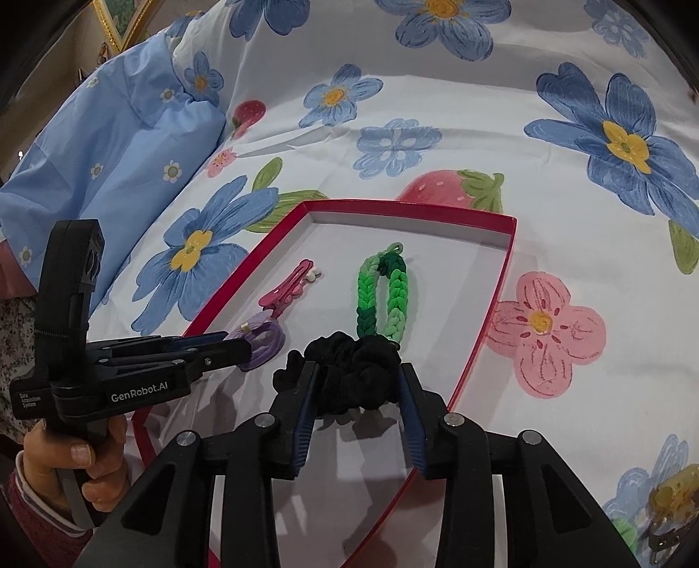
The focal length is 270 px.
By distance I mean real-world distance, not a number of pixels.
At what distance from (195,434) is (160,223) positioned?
1.746 feet

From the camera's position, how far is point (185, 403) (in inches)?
7.36

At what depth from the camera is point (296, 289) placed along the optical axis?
21.6cm

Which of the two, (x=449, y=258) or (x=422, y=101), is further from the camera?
(x=422, y=101)

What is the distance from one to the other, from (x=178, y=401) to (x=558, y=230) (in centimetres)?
34.3

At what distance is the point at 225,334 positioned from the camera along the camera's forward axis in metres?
0.202

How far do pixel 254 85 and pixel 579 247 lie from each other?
1.947 ft

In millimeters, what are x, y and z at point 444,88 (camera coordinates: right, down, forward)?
(121, -286, 266)

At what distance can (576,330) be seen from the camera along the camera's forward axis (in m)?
0.119

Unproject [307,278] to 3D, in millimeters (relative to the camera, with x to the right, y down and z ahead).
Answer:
(-39, -17, 222)

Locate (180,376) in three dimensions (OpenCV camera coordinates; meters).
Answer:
(-0.088, 0.039, 0.111)

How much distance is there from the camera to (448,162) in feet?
0.771

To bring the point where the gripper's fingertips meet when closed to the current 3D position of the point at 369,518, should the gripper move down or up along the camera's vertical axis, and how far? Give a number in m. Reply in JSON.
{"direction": "down", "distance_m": 0.073}

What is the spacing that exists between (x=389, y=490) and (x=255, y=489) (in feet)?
0.285

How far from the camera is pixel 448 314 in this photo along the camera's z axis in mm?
160

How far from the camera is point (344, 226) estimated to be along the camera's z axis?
0.248m

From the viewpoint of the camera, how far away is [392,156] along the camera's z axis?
28.4 cm

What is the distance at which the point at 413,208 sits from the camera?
20.0cm

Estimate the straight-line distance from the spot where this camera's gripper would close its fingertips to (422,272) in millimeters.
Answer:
92

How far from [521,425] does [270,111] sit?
1.951ft

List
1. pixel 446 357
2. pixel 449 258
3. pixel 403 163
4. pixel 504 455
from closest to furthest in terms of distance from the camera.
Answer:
pixel 504 455 < pixel 446 357 < pixel 449 258 < pixel 403 163

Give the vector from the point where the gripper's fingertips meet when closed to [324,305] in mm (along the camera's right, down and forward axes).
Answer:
(-24, -32, 73)

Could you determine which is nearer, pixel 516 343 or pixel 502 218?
pixel 516 343

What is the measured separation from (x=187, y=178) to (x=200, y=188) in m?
0.099

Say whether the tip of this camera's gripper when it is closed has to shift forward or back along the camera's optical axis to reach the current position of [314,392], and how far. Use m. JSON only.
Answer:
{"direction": "back", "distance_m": 0.028}

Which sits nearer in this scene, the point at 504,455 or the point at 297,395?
the point at 504,455

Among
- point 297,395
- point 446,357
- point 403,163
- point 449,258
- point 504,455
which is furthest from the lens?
point 403,163
